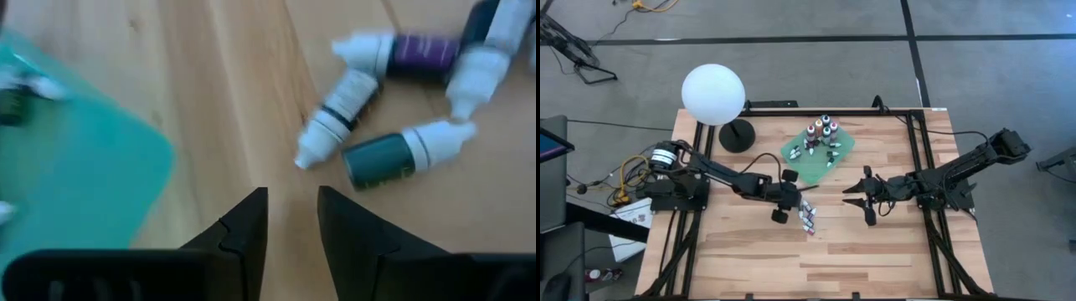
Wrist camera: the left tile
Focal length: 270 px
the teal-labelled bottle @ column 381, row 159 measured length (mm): 50
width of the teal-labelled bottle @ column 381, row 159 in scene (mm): 17
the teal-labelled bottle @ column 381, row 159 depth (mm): 101
